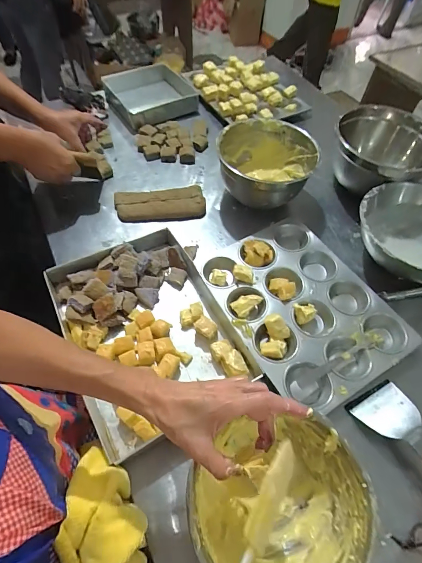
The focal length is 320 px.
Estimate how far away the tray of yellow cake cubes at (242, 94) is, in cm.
93.8
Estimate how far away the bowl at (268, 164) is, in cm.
71.3
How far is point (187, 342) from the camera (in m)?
0.509
